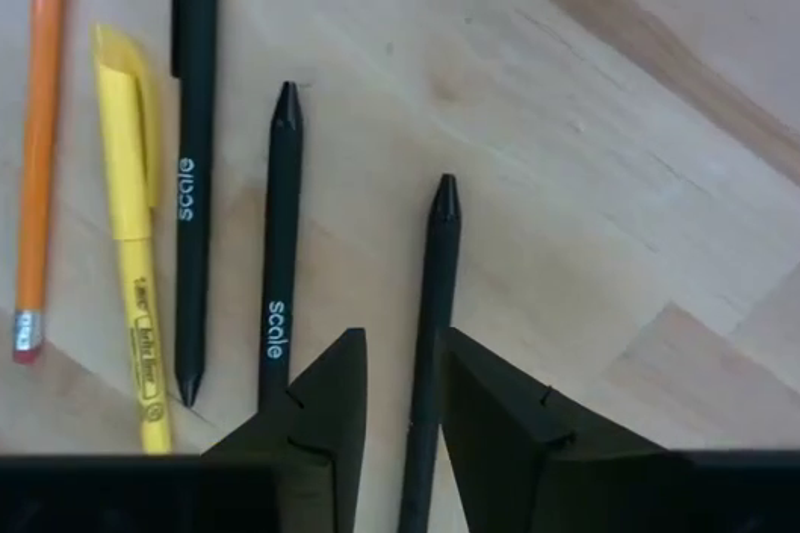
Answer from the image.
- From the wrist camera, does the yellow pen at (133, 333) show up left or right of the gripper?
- Confirmed: left.
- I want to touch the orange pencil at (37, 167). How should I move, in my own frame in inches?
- The orange pencil at (37, 167) is 4 in to the left, 1 in up and 2 in forward.
